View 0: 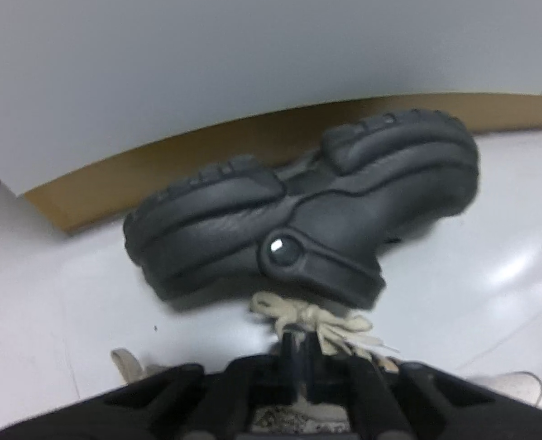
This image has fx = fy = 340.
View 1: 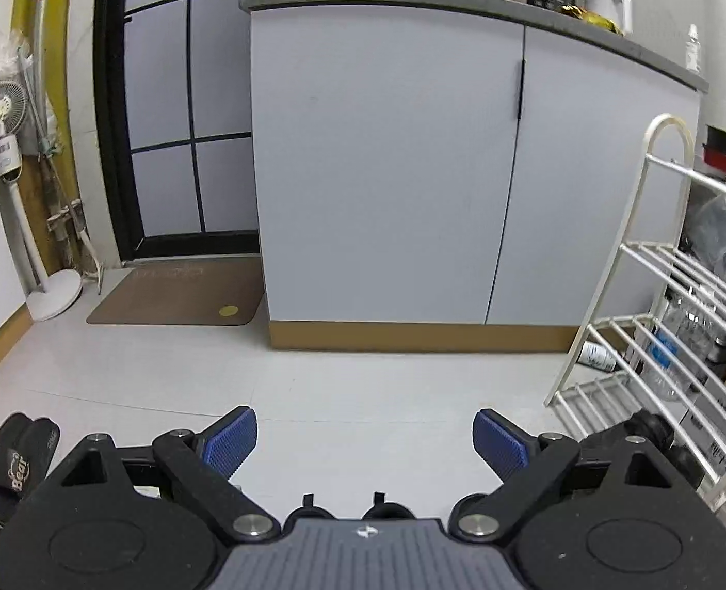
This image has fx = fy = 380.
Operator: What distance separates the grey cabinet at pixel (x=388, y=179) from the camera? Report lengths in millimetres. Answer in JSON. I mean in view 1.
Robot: {"answer_mm": 684}
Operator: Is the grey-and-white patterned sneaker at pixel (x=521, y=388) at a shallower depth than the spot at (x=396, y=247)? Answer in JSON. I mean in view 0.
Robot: {"answer": true}
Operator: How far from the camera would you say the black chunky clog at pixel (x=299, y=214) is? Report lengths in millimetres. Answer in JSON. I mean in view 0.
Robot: {"answer_mm": 165}
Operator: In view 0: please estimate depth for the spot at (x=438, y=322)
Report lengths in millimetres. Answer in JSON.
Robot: {"answer_mm": 243}
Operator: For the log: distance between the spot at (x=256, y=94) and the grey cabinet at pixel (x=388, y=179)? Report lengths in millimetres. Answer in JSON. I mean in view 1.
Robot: {"answer_mm": 291}
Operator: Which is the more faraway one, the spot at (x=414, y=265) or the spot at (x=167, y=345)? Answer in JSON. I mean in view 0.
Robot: {"answer": "spot at (x=414, y=265)"}
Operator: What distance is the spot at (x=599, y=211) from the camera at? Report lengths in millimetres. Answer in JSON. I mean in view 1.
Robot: {"answer_mm": 693}
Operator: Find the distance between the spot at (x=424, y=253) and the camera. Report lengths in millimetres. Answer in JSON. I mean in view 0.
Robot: {"answer_mm": 271}
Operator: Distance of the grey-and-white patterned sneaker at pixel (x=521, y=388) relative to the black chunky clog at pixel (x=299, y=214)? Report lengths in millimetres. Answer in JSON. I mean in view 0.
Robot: {"answer_mm": 164}
